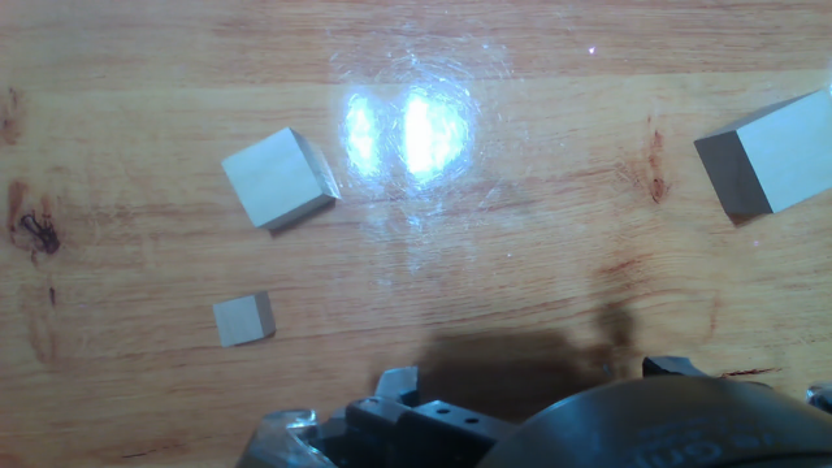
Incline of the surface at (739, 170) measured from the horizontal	90°
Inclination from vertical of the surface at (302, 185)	89°
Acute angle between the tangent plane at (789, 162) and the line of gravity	88°
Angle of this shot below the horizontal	88°
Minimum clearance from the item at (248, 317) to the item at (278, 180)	48 mm
